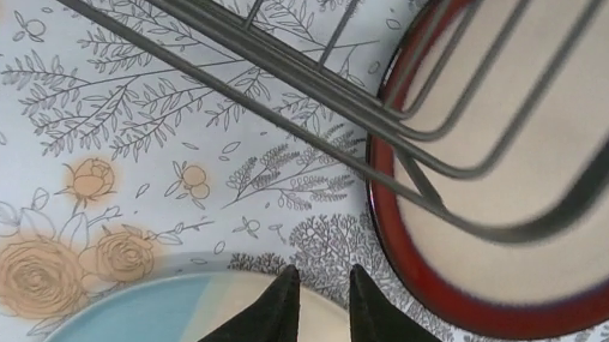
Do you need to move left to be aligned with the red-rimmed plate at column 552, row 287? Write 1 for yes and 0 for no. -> 0
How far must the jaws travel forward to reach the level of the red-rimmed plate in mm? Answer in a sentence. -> Counting only the direction the gripper points, the red-rimmed plate is ahead of the jaw tips by 56 mm.
